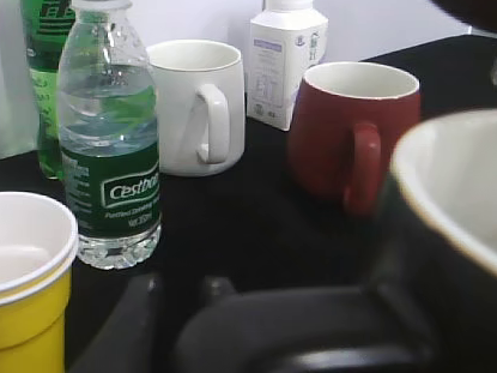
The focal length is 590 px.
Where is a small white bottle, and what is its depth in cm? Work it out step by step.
Pixel: (288, 55)
Endpoints: (248, 54), (320, 60)
Apparent size = sqrt((320 - 248)**2 + (60 - 54)**2) = 72 px
True size ~ 6.7 cm
Distance from the camera = focal length * true size / apparent size = 590 * 6.7 / 72 = 54.9 cm
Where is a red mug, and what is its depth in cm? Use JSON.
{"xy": [352, 127], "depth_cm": 39.4}
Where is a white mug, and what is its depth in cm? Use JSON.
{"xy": [195, 102], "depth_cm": 43.7}
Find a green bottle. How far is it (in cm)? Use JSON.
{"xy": [56, 13], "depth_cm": 39.0}
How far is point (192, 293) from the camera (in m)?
0.334
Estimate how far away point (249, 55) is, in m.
0.567
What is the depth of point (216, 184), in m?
0.452
